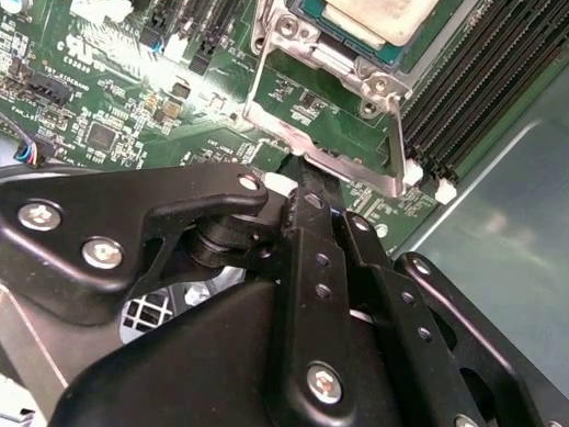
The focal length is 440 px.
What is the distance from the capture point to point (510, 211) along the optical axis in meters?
0.19

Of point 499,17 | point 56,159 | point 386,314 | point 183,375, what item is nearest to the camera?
point 183,375

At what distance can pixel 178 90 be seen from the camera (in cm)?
18.7

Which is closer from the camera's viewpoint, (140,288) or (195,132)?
(140,288)

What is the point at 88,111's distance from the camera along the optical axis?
192 millimetres

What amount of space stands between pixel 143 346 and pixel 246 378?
16 mm

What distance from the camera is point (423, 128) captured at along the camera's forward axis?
19.9 cm

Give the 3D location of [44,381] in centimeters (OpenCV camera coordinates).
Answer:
(-3.5, 2.4, 6.3)

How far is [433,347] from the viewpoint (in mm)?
84

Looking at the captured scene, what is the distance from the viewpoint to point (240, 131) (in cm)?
20.0

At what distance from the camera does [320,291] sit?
0.279 ft

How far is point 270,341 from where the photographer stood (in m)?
0.07

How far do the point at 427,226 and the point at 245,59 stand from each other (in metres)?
0.13

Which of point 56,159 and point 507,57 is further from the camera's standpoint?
point 56,159

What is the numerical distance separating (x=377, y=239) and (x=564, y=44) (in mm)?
132

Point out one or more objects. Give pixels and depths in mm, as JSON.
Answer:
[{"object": "cpu cover", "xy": [279, 45], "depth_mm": 175}, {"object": "thin metal lever", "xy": [398, 145], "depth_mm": 193}]

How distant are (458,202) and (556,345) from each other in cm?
8.7

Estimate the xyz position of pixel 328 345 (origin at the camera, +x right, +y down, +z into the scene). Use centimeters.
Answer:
(0.7, 2.1, 7.1)
